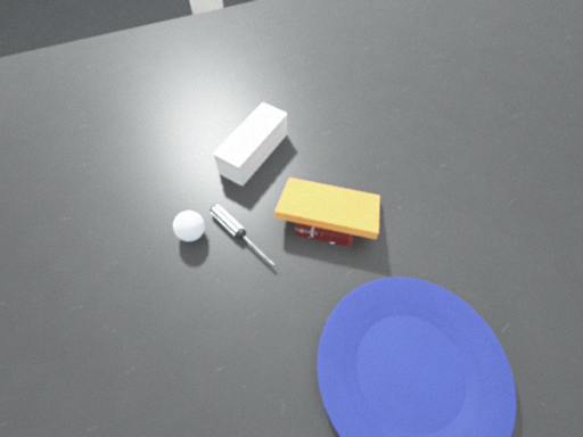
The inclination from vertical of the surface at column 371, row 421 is 72 deg.
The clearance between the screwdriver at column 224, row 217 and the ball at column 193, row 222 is 0.8 inches.
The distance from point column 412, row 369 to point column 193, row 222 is 14.3 inches.
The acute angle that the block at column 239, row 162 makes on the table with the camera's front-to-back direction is 31 deg.
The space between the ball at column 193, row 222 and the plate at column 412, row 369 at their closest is 8.9 inches.
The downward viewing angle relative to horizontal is 59 deg.
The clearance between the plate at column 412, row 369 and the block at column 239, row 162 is 10.2 inches.
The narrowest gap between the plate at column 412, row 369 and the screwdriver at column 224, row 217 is 4.2 inches.
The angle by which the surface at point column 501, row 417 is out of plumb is 77 deg.
